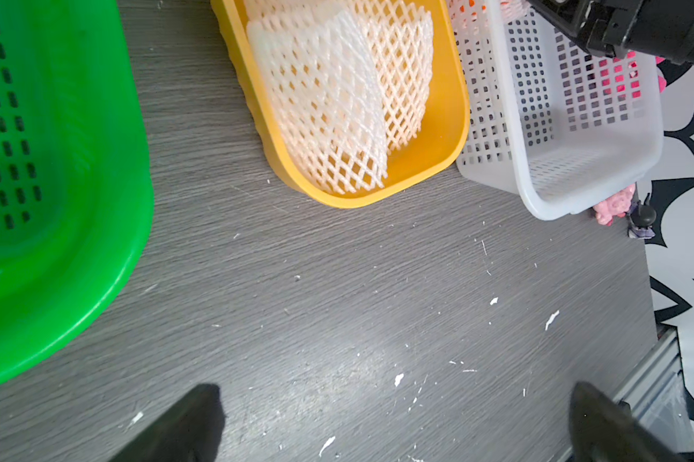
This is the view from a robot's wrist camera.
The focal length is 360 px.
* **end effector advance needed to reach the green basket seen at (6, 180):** 0.11 m
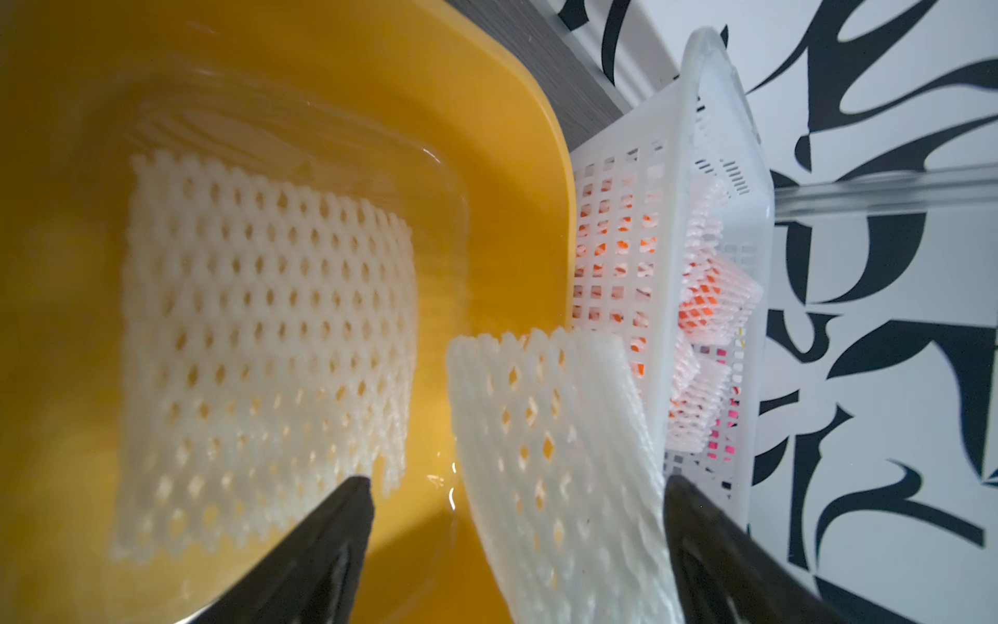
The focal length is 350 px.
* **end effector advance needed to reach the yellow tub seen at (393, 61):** 0.08 m
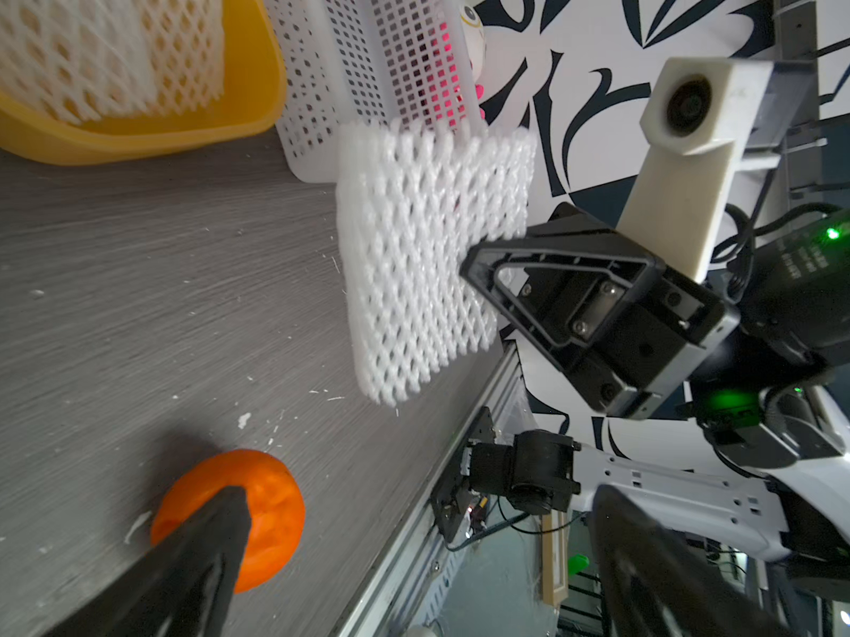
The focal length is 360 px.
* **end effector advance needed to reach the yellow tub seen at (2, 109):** 0.08 m
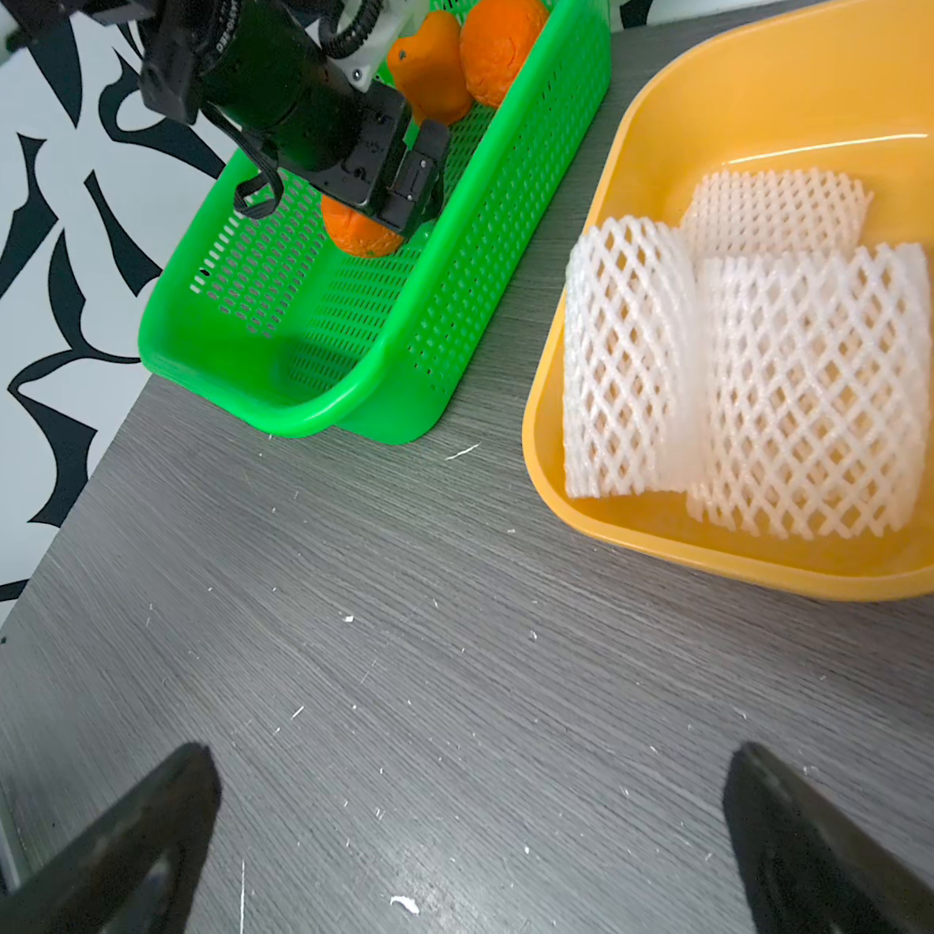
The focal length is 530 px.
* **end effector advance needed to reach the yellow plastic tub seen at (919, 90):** 0.23 m
